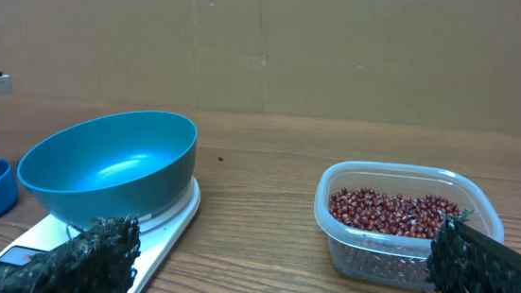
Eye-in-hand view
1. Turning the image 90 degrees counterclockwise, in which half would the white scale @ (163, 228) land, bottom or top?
bottom
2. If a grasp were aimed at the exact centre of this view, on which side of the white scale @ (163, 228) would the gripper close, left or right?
right
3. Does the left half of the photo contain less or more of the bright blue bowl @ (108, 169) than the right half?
more
